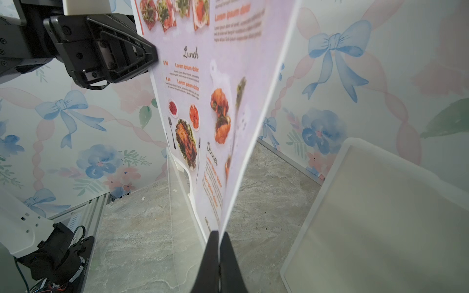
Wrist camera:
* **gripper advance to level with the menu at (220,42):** 4.6 cm
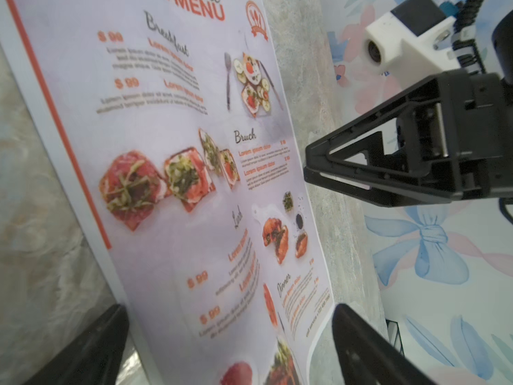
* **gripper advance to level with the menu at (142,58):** 7.3 cm
